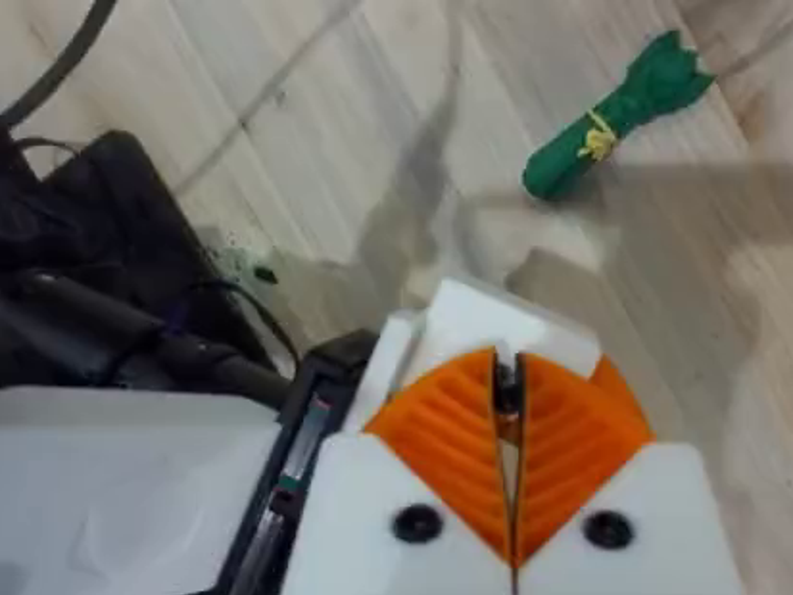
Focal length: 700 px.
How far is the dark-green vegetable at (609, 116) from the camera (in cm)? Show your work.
Physical size ≈ 9.7 cm
Edges: (523, 180), (695, 54)
Size in pixels = √((695 − 523)² + (180 − 54)²) = 213 px
Depth = focal length × physical size ÷ size in pixels = 700 × 9.7 ÷ 213 = 31.9 cm
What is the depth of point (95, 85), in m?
0.399
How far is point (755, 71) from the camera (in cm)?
34.0
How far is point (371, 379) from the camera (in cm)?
19.5
